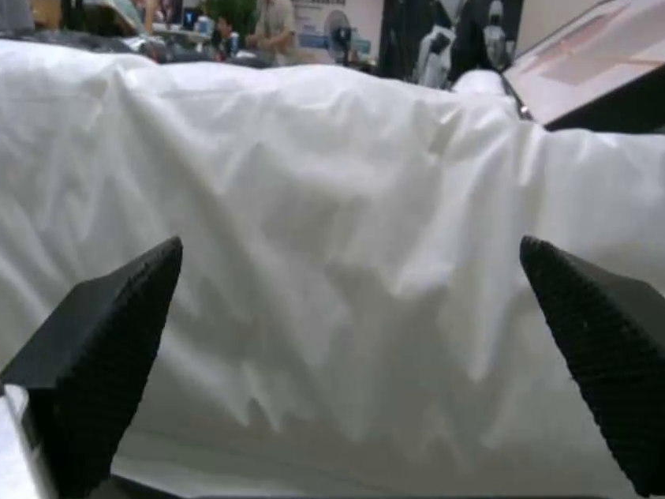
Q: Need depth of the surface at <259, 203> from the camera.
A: Approximately 27.7 cm
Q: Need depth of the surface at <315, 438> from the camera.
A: Approximately 25.7 cm
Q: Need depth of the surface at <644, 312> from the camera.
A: Approximately 8.6 cm
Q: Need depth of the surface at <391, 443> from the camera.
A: Approximately 23.2 cm
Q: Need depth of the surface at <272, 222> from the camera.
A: Approximately 27.3 cm
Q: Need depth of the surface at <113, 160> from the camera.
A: Approximately 29.0 cm
